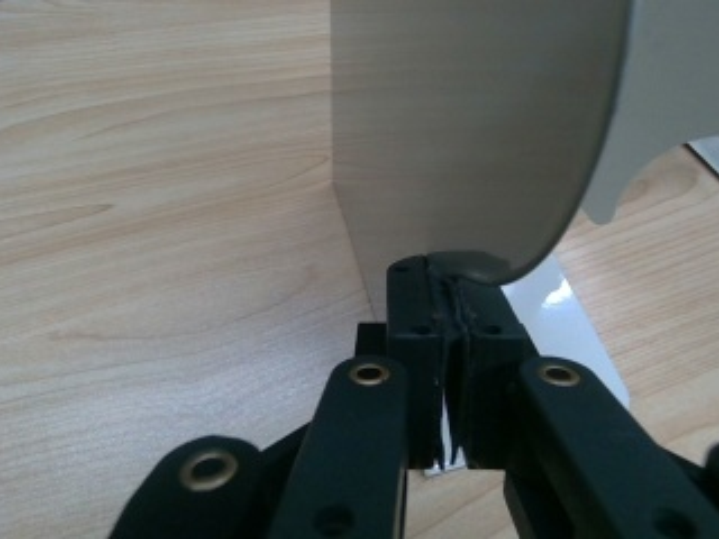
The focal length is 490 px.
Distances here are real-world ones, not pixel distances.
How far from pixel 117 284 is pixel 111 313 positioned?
0.01 metres

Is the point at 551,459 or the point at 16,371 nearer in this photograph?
the point at 551,459

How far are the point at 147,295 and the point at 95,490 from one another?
7.0 centimetres

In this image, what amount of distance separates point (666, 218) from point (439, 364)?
0.20 m

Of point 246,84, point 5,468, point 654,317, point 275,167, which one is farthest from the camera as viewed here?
point 246,84

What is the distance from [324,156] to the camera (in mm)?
239

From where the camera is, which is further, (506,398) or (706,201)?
(706,201)

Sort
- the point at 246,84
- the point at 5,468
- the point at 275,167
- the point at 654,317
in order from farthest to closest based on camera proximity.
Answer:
1. the point at 246,84
2. the point at 275,167
3. the point at 654,317
4. the point at 5,468

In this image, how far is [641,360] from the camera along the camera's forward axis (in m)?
0.19

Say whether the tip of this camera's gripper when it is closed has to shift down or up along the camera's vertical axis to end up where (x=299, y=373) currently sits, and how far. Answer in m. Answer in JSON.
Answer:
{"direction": "down", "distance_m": 0.030}

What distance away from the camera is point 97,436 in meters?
0.16

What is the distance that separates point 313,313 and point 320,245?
0.03m

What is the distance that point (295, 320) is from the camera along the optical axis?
7.47 inches

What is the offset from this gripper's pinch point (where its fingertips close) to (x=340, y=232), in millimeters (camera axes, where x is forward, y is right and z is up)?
(102, -24, 24)

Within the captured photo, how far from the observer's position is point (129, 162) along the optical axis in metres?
0.23

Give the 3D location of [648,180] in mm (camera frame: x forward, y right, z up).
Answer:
(243, 149, 46)

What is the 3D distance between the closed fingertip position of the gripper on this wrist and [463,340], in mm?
30

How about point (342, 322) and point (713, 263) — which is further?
point (713, 263)

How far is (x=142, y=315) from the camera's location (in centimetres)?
18.8

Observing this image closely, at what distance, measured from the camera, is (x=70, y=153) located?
23.1 centimetres

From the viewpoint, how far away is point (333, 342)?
185mm

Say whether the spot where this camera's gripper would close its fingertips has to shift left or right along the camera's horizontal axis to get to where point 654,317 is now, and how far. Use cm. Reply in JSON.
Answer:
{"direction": "right", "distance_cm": 10.9}

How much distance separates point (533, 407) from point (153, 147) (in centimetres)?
22.3

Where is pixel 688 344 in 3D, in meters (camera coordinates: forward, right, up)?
(0.192, 0.135, -0.031)

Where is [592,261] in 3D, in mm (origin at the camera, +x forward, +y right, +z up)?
(213, 104, 4)

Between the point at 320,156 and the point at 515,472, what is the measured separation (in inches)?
7.45

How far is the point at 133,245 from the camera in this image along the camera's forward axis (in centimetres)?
20.5
